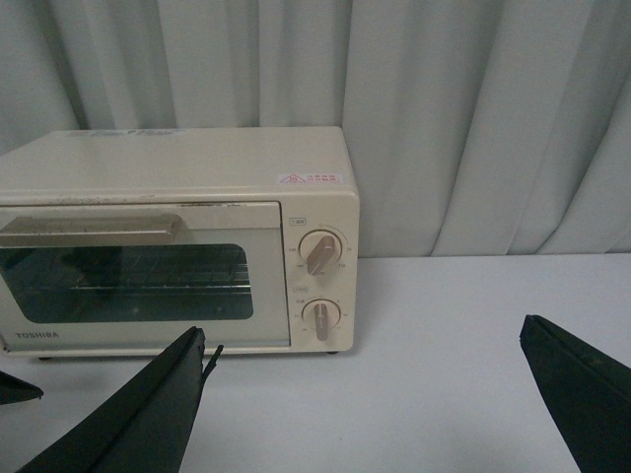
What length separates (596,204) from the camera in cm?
53.8

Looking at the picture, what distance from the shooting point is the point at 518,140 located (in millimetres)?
469

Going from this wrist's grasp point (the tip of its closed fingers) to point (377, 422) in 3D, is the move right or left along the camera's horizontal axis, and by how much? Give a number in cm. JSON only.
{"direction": "right", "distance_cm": 4.9}

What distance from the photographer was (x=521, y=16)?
39.5cm

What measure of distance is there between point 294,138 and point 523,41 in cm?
26.1

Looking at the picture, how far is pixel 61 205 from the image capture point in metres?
0.31

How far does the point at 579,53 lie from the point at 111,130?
1.795 ft

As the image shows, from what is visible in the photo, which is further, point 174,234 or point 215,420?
point 215,420

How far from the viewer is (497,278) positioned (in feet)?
1.84

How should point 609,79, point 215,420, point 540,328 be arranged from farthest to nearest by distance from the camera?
1. point 609,79
2. point 215,420
3. point 540,328

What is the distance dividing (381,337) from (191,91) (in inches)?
14.25

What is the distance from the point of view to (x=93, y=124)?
0.49m

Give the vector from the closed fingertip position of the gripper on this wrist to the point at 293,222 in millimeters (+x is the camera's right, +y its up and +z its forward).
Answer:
(-27, 38, 222)

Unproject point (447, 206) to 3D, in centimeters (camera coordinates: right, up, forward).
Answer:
(18.4, 4.9, 55.2)

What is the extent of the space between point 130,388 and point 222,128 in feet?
1.44

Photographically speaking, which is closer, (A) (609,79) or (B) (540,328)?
(B) (540,328)

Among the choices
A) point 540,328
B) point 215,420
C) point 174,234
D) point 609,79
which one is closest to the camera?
point 540,328

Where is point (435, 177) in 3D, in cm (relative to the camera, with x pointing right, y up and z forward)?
(16.0, 8.5, 52.6)

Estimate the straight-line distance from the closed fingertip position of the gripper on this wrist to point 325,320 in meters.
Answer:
0.28

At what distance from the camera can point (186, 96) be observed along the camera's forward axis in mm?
454

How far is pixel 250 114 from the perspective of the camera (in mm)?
477

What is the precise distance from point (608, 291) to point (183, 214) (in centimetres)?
56.0

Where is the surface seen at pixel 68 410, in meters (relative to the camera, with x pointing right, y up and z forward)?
(-0.241, -0.165, 0.378)

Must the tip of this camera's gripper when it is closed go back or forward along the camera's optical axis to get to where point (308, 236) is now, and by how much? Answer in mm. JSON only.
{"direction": "forward", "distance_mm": 229}

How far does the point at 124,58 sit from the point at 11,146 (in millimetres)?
196

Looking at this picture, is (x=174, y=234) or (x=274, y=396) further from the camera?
(x=274, y=396)

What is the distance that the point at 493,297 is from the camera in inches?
20.65
